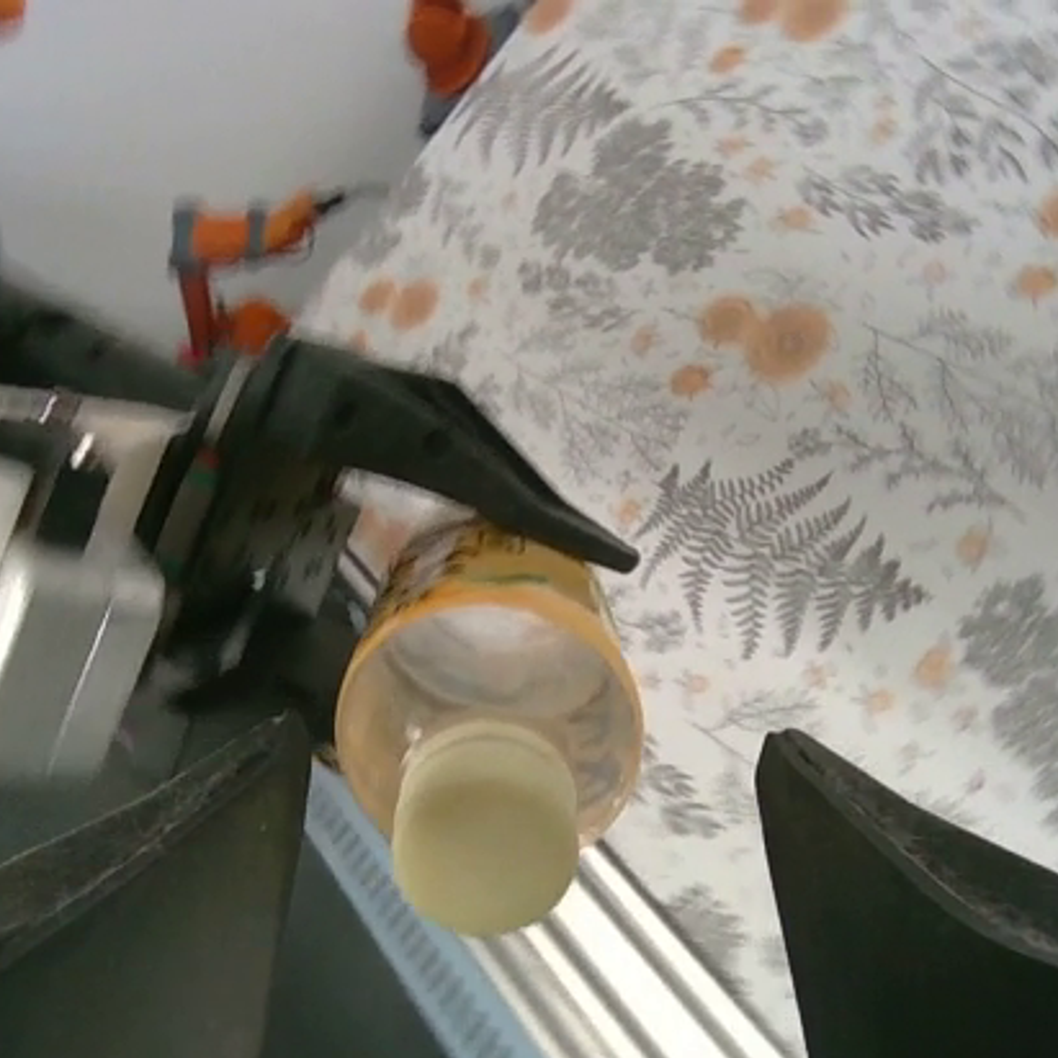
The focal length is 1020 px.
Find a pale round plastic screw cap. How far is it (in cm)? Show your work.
Pixel: (482, 837)
Edges: (485, 722), (485, 935)
Size in the image = 935 - 722 = 213 px
Physical size ≈ 3.4 cm
Depth = focal length · physical size / size in the image = 1020 · 3.4 / 213 = 16.3 cm
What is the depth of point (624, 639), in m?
0.532
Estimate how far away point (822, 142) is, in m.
0.562
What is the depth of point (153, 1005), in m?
0.090
